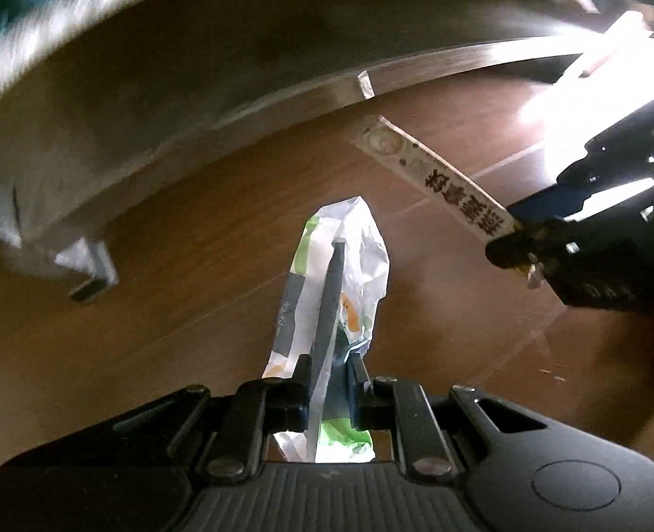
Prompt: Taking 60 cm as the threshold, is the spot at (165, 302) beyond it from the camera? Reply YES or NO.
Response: NO

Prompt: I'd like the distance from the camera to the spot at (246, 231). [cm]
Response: The spot at (246, 231) lies at roughly 26.3 cm from the camera.

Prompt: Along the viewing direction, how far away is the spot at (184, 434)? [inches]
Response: The spot at (184, 434) lies at roughly 2.7 in from the camera.

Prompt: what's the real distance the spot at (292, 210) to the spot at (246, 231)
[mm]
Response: The direct distance between the spot at (292, 210) and the spot at (246, 231) works out to 38 mm.

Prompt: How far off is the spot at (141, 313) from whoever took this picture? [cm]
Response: Along the camera's viewing axis, the spot at (141, 313) is 23.8 cm out.

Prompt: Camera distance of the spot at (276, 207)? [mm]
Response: The z-distance from the camera to the spot at (276, 207) is 269 mm.

